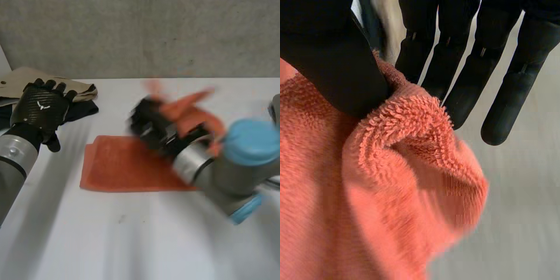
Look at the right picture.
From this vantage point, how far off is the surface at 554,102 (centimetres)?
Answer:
It's roughly 64.0 cm from the lens.
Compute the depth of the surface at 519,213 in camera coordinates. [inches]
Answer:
Roughly 21.1 in from the viewpoint.
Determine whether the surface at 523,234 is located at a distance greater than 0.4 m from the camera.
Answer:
Yes.
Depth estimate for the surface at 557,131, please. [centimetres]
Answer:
Roughly 60.2 cm.
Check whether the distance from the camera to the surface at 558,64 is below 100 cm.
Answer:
Yes.
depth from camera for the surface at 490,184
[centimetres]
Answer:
57.9 cm, roughly.
